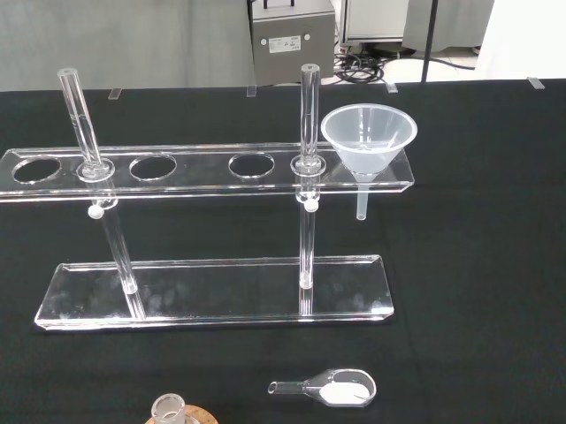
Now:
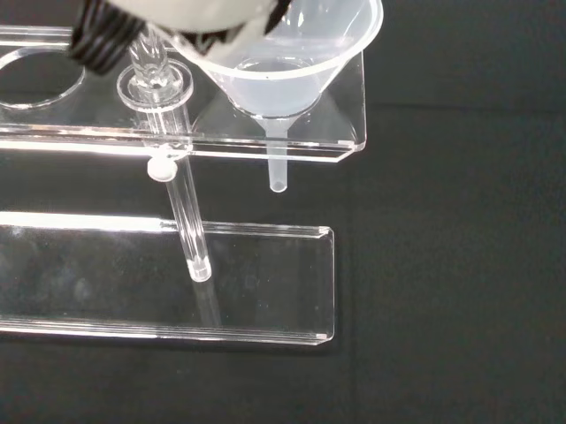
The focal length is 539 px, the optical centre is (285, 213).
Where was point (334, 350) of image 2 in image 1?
[394, 321]
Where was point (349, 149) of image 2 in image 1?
[407, 185]
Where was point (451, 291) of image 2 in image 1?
[458, 285]
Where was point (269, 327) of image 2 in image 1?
[352, 311]
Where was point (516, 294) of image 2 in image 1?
[498, 285]
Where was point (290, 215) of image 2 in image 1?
[351, 251]
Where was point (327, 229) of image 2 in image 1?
[377, 256]
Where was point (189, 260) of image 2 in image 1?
[302, 273]
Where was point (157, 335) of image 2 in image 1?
[286, 320]
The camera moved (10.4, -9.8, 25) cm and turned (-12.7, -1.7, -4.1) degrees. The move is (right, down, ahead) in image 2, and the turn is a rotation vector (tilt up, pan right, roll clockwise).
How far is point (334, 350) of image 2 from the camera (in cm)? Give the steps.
Match in image 1: (394, 321)
Lens distortion: small
Without the rotation = (394, 321) rotated by (12.7, 1.7, 4.1) degrees = (405, 208)
Parallax in y = 208 - 350 = -142 px
Pixels from centre = 208 - 213 = -5 px
Depth = (focal length × move down - pixels from centre × move ahead) / parallax = (539 × (-9.8) - (-5) × 25) / (-142) = (-5282.2 - (-125)) / (-142) = -5157.2 / (-142) = 36.3 cm
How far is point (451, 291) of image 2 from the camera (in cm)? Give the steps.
Match in image 1: (458, 285)
Lens distortion: small
Without the rotation = (458, 285) rotated by (12.7, 1.7, 4.1) degrees = (473, 178)
Parallax in y = 178 - 291 = -113 px
Pixels from centre = 178 - 213 = -35 px
Depth = (focal length × move down - pixels from centre × move ahead) / parallax = (539 × (-9.8) - (-35) × 25) / (-113) = (-5282.2 - (-875)) / (-113) = -4407.2 / (-113) = 39.0 cm
